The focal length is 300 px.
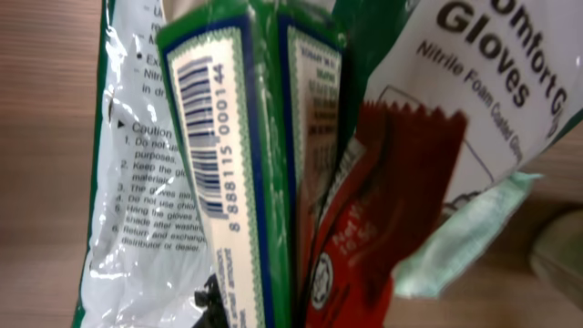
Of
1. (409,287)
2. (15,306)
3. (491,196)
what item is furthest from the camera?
(15,306)

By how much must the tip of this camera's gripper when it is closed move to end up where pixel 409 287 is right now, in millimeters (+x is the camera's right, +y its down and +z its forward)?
(79, 48, 100)

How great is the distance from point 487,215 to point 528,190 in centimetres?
6.9

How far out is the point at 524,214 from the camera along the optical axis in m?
0.216

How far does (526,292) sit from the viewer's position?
24.1cm

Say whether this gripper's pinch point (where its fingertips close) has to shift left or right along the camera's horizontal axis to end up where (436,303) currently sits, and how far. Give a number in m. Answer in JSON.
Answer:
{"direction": "right", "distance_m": 0.120}

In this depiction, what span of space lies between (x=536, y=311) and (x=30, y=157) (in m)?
0.400

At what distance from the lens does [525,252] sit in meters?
0.228

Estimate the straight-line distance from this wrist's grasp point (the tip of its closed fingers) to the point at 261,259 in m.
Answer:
0.039

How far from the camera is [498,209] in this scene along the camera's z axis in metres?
0.170

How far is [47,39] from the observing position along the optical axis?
0.164 m

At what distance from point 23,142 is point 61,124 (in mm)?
28

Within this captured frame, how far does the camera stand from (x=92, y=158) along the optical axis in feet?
0.608

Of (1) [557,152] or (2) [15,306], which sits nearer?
(1) [557,152]

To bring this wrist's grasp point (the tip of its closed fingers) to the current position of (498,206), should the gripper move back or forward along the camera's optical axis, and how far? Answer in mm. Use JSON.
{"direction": "forward", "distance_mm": 74}

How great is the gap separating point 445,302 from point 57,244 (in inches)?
11.80

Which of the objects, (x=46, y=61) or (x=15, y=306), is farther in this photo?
(x=15, y=306)

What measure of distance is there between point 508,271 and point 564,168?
3.53 inches

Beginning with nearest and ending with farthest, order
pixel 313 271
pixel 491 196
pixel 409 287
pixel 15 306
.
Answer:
1. pixel 313 271
2. pixel 491 196
3. pixel 409 287
4. pixel 15 306

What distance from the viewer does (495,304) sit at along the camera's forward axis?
245mm

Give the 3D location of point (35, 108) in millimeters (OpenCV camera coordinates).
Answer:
(-155, -34, 176)

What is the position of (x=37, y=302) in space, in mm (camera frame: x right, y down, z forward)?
(-194, 105, 223)

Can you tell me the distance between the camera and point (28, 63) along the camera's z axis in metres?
0.168

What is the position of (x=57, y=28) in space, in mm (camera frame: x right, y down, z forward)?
(-130, -76, 163)

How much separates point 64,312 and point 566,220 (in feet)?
1.246

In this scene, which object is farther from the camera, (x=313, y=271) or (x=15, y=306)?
(x=15, y=306)

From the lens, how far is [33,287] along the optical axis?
0.218m
